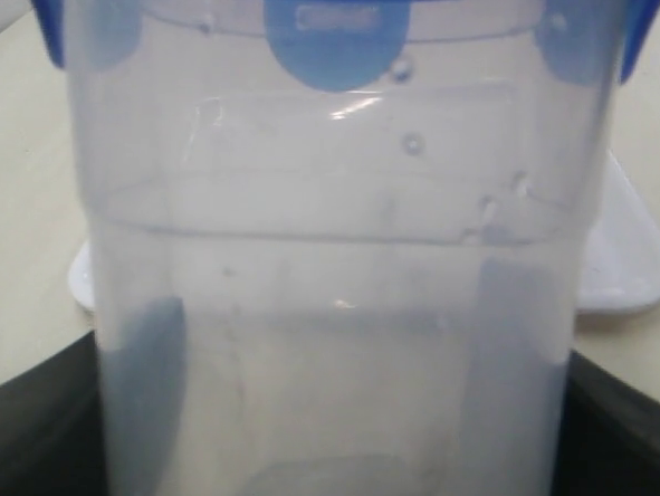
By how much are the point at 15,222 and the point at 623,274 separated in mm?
297

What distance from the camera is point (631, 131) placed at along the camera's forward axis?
0.990 ft

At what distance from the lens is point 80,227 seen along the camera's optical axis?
0.944ft

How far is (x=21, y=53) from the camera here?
1.576 ft

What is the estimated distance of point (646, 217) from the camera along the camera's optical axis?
0.816 feet

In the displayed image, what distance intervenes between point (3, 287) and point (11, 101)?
0.215 metres

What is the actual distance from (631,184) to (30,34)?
1.714ft

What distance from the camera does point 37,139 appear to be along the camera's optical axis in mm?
363

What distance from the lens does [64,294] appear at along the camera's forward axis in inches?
9.92

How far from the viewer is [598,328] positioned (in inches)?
8.30

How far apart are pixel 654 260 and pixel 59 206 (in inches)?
11.56

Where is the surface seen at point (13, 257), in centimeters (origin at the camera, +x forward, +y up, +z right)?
(27.6, -0.4, -15.6)

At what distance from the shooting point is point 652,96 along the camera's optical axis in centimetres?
32.6

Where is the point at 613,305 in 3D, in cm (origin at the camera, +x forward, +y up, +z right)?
(21.6, -2.2, 11.0)

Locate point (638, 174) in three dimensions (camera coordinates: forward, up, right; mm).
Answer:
(274, 37, 154)

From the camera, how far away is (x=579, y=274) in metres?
0.235
